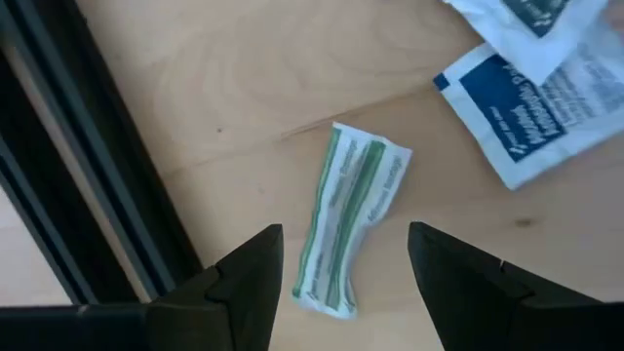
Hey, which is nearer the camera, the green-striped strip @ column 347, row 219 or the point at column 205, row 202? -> The green-striped strip @ column 347, row 219
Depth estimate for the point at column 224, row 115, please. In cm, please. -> Around 13.7 cm
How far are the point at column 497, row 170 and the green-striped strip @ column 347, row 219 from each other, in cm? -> Around 6.0 cm
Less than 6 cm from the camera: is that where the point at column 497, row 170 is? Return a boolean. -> False
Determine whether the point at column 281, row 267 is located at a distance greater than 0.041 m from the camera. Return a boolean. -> True
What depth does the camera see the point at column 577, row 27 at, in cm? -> Around 9.3 cm
